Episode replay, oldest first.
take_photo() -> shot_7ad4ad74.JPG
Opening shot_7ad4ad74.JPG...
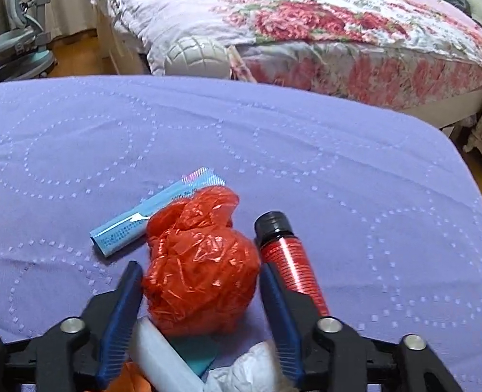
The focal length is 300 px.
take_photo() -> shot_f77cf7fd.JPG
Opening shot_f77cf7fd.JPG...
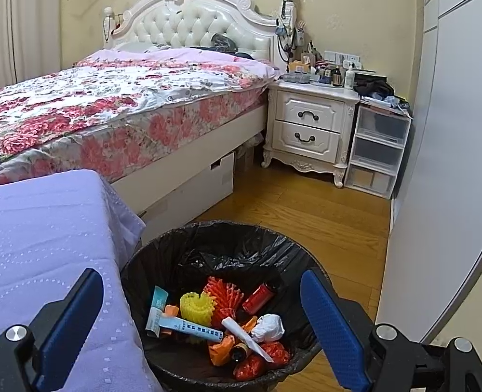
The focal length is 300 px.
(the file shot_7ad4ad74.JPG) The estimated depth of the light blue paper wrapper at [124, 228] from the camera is fifteen centimetres.
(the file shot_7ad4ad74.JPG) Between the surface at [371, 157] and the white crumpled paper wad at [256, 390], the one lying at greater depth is the surface at [371, 157].
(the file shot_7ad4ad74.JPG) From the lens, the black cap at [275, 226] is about fifteen centimetres away.
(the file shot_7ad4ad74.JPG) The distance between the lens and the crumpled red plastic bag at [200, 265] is eleven centimetres.
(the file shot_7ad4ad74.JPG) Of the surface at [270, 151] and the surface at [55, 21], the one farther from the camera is the surface at [55, 21].
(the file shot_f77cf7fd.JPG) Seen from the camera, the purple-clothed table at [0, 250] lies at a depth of twenty-six centimetres.
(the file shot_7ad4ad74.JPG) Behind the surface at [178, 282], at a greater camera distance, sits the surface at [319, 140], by thirteen centimetres.
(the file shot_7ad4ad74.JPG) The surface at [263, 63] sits forty-four centimetres from the camera.
